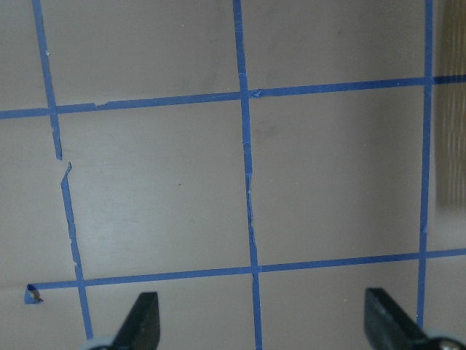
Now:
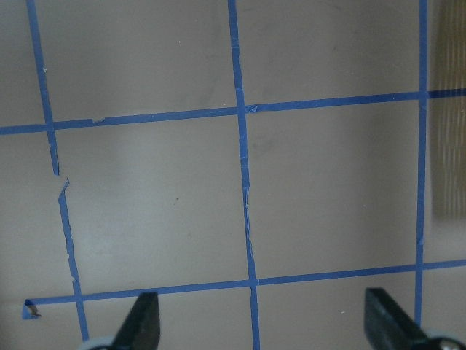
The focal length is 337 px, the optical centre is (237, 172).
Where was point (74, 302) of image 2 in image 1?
[76, 288]
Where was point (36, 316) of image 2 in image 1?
[39, 301]
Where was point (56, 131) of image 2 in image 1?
[59, 115]
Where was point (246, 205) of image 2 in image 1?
[249, 191]
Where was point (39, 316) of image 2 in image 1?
[42, 301]
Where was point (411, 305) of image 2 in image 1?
[413, 295]
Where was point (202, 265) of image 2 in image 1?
[203, 252]
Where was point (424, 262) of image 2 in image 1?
[427, 250]
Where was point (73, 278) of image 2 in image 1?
[76, 263]
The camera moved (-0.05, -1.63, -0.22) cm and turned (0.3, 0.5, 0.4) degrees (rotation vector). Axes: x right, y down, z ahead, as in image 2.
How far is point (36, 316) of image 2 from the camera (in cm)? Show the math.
Same point in image 1: (39, 301)
Lens distortion: small
Corrected for the turn = (39, 301) rotated by (-0.3, -0.5, -0.4) degrees = (36, 305)
Shift in y = 305 - 316 = -11 px
Pixels from centre = 305 - 172 = 133 px
Depth = (focal length * move down - pixels from centre * move ahead) / shift = (337 * (-1.63) - 133 * (-0.22)) / (-11) = (-549.31 - (-29.26)) / (-11) = -520.05 / (-11) = 47.3 cm
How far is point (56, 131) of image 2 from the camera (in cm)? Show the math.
Same point in image 1: (59, 115)
Lens distortion: small
Corrected for the turn = (59, 115) rotated by (-0.3, -0.5, -0.4) degrees = (55, 118)
Shift in y = 118 - 131 = -13 px
Pixels from centre = 118 - 172 = -54 px
Depth = (focal length * move down - pixels from centre * move ahead) / shift = (337 * (-1.63) - (-54) * (-0.22)) / (-13) = (-549.31 - 11.88) / (-13) = -561.19 / (-13) = 43.2 cm
